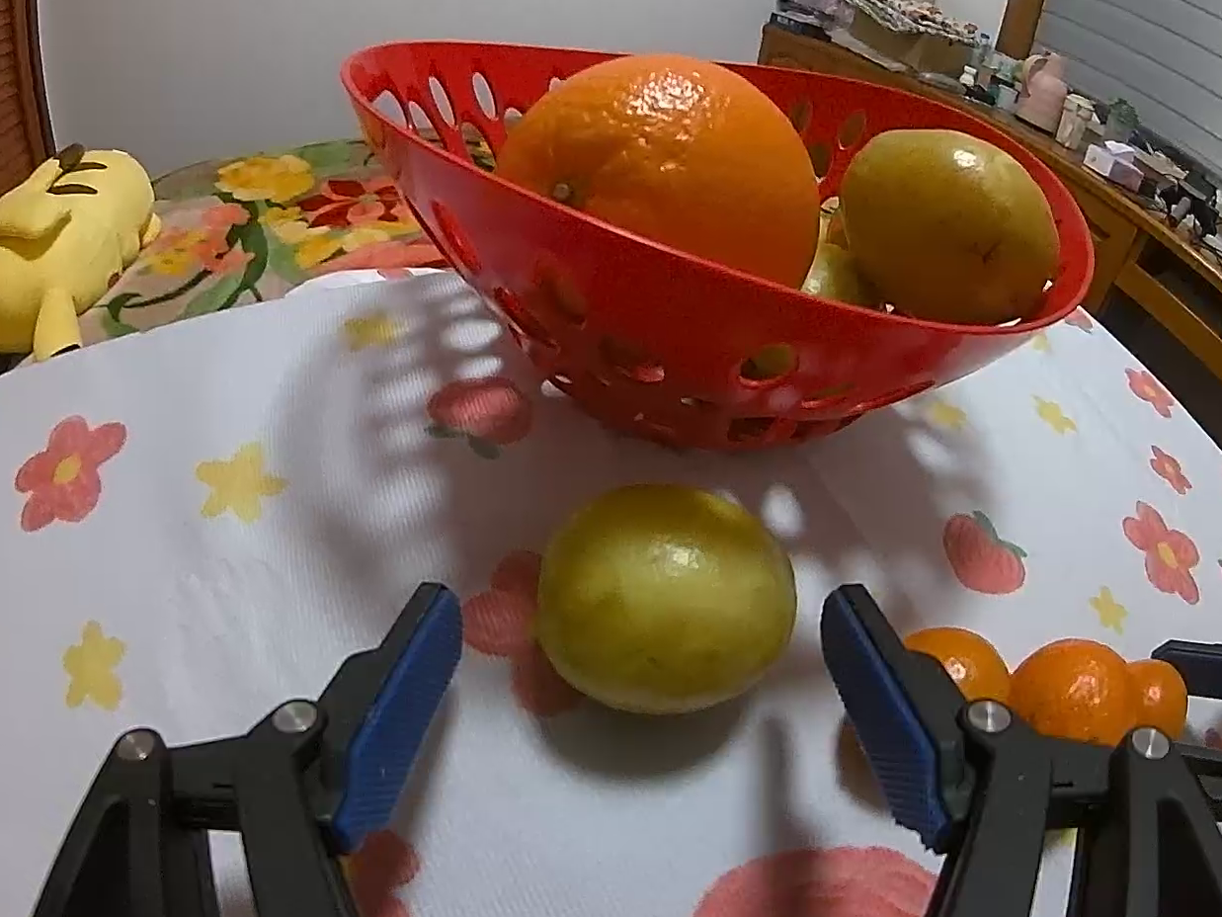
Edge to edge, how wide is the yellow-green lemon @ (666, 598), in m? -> That'd be about 0.053 m.
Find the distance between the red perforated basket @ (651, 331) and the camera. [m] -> Close to 0.115 m.
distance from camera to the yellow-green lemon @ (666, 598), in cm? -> 10.6 cm from the camera.
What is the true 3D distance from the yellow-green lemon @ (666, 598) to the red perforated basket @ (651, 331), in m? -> Straight line: 0.050 m.
